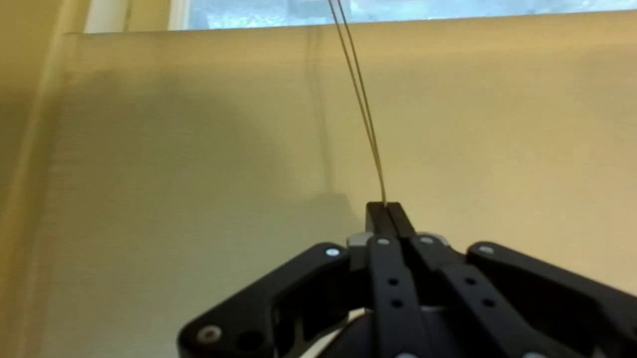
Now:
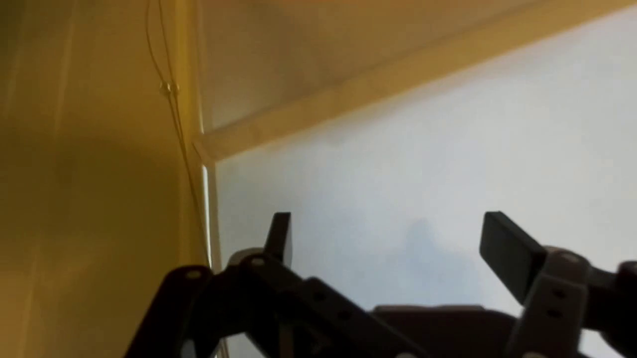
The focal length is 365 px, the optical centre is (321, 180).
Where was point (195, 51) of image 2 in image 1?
[26, 238]
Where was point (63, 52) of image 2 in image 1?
out of view
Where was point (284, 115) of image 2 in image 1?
out of view
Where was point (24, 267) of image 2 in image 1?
out of view
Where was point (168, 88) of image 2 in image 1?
out of view
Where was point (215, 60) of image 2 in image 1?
[58, 273]
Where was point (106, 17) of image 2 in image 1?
out of view
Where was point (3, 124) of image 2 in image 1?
out of view
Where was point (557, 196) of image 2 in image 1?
out of view
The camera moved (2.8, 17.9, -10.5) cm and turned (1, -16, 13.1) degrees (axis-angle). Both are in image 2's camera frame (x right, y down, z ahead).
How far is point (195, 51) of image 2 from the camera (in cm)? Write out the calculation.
In image 1: (26, 238)
Lens distortion: small
Without the rotation = (26, 238) rotated by (-1, 16, -13.1) degrees = (182, 281)
Disparity in y = 281 − 51 = 230 px
Pixels from centre = 281 − 180 = 101 px
Depth = (focal length × move down − pixels from centre × move ahead) / disparity = (365 × 17.9 − 101 × (-10.5)) / 230 = (6533.5 − (-1060.5)) / 230 = 7594 / 230 = 33.0 cm
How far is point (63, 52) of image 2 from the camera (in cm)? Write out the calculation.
In image 1: out of view, so can't triangulate
Depth by eye ≈ 40.1 cm
